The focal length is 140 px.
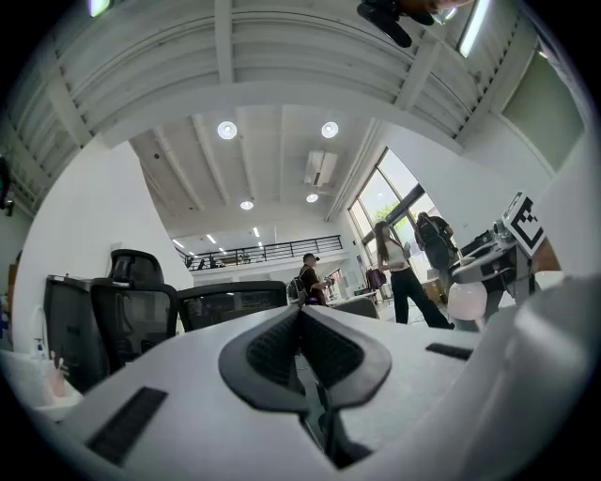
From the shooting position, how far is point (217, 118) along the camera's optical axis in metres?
3.181

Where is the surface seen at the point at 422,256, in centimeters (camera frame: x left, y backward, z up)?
(-363.7, -341.8, -52.1)

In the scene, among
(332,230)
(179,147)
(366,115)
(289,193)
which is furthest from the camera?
(332,230)

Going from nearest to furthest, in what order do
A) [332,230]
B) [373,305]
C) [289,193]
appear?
[373,305]
[289,193]
[332,230]

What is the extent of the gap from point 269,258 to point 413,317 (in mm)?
5549

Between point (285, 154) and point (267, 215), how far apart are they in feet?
9.602

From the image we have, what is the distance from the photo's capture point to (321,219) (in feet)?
24.661

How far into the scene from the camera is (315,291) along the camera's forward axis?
2.030 m

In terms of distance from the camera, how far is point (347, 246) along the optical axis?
21.571 ft

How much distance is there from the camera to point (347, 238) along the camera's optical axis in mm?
6525

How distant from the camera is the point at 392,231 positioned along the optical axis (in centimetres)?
450.9

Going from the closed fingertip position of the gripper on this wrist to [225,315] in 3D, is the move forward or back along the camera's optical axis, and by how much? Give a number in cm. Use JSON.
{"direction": "forward", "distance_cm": 40.2}

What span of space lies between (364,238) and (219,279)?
629.7cm

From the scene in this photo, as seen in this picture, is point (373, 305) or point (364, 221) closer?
point (373, 305)

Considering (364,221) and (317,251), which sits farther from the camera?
(317,251)

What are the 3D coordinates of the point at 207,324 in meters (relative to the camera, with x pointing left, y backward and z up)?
(0.397, -0.488, -0.370)

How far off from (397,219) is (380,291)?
2885 mm

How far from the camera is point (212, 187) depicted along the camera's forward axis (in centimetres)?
522.5

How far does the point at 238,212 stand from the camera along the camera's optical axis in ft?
20.573

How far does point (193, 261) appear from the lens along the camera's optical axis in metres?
5.653

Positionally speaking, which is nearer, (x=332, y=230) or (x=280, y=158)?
(x=280, y=158)

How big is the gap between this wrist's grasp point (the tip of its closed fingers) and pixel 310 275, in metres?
2.079

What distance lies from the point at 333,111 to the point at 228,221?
6.004m

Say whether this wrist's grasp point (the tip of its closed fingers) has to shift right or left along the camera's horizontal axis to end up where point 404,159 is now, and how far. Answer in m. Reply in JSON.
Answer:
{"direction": "right", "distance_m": 2.881}

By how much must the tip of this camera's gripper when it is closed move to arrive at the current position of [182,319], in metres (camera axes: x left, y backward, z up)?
(0.518, -0.352, -0.303)

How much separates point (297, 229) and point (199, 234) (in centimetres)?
454.7

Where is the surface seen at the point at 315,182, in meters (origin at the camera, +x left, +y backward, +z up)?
(-0.623, -5.145, 2.124)
